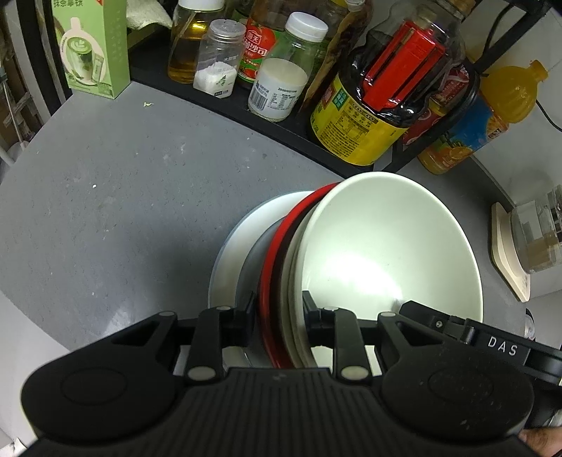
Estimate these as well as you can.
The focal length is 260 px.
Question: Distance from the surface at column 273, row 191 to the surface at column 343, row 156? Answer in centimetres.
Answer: Roughly 8.6 cm.

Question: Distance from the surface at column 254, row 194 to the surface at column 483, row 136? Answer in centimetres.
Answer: Roughly 33.6 cm.

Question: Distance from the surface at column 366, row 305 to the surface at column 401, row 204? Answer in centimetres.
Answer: Roughly 8.0 cm.

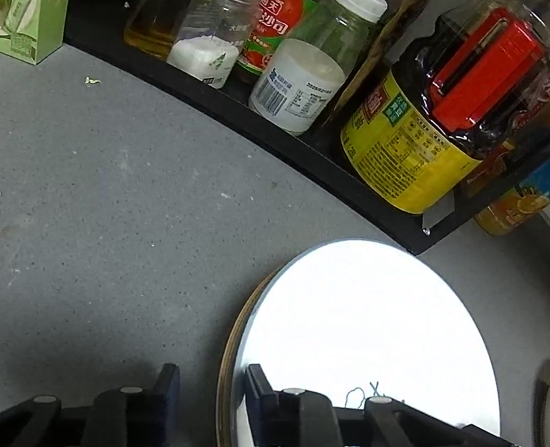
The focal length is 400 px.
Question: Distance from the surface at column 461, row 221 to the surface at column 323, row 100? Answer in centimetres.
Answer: Roughly 13.6 cm.

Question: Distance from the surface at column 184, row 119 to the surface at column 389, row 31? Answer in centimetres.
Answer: Roughly 16.4 cm.

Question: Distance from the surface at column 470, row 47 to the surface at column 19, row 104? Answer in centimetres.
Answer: Roughly 29.5 cm.

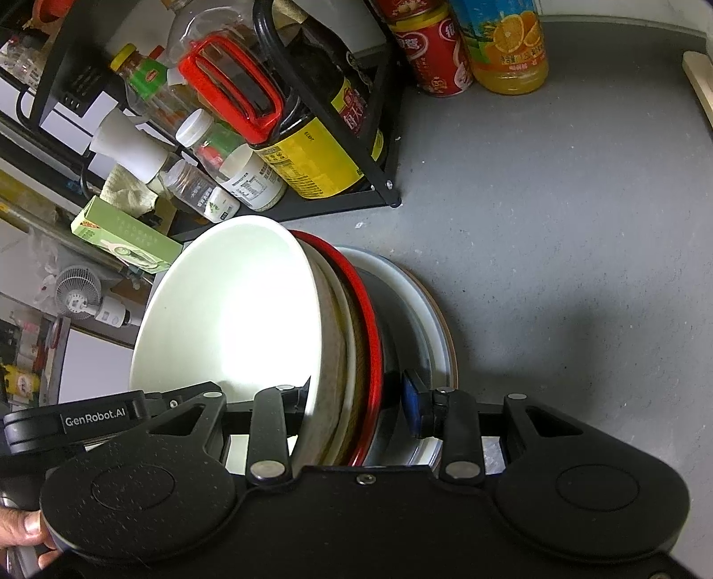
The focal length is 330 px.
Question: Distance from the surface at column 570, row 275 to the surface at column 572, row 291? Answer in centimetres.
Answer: Roughly 1.1 cm.

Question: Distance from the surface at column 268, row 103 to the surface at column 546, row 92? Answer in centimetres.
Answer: Roughly 25.2 cm.

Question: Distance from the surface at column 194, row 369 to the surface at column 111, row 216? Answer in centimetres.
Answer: Roughly 30.7 cm.

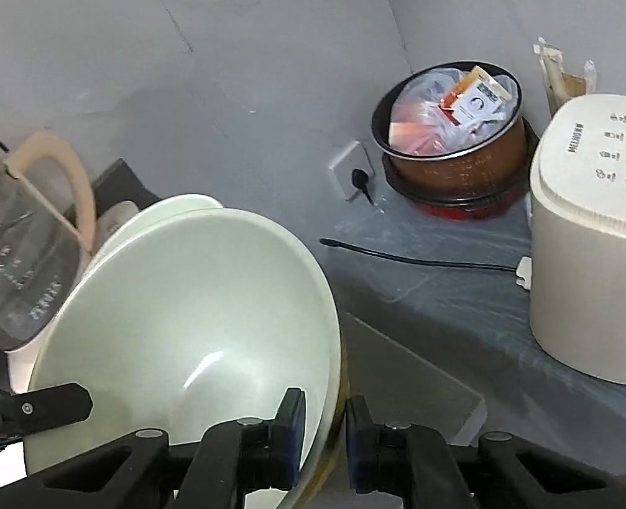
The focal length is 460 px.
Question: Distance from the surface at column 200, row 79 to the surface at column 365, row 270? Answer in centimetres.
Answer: Roughly 35.2 cm.

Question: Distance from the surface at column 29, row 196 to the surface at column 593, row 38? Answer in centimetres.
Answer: Roughly 72.2 cm.

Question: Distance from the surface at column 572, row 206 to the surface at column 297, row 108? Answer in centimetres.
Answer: Roughly 50.3 cm.

